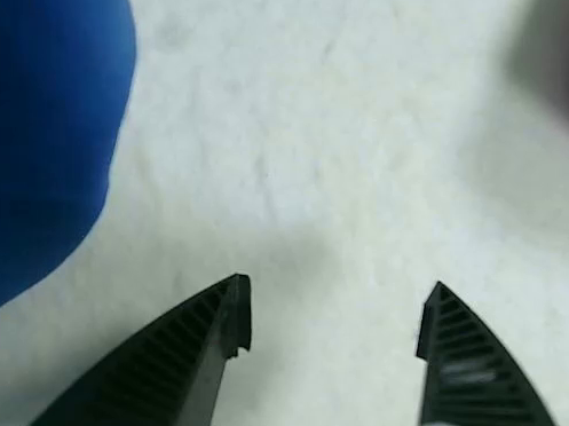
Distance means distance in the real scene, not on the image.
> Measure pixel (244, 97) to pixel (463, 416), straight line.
12.2 cm.
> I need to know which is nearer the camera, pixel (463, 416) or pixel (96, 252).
Pixel (463, 416).
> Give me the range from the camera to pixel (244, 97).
17.3 cm.
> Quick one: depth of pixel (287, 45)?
18.3 cm.
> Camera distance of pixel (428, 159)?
18.0 cm.
